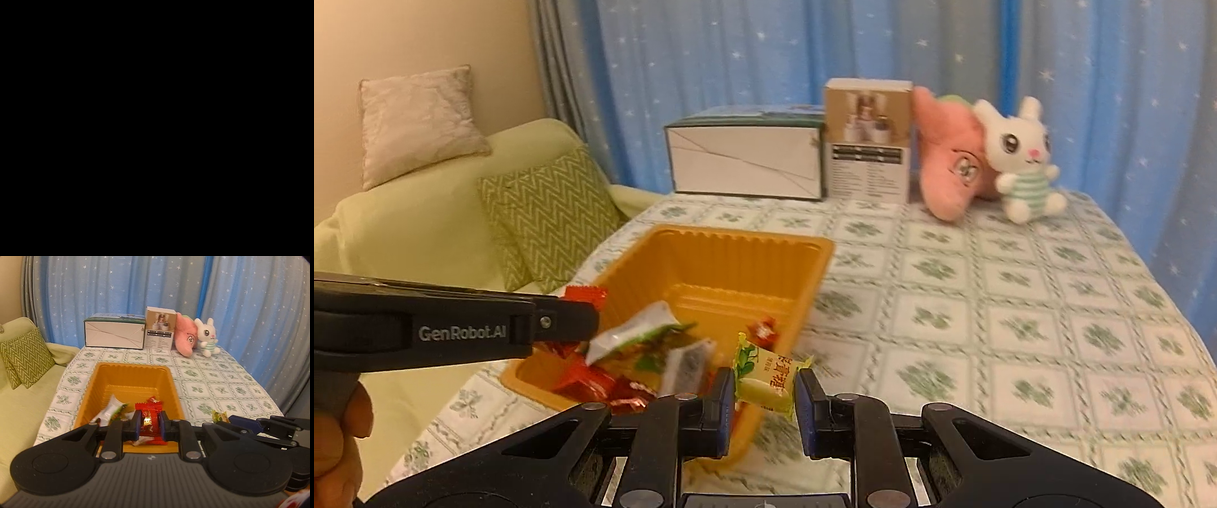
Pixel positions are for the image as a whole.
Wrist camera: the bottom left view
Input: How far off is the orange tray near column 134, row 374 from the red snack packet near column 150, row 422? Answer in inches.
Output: 11.7 inches
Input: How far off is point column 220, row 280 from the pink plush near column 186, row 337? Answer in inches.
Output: 17.5 inches
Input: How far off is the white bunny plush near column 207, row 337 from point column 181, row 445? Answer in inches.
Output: 25.9 inches
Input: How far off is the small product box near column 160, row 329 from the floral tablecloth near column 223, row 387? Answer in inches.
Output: 14.4 inches
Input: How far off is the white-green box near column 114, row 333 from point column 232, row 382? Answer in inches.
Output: 21.3 inches
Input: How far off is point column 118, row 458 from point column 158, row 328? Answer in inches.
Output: 24.6 inches
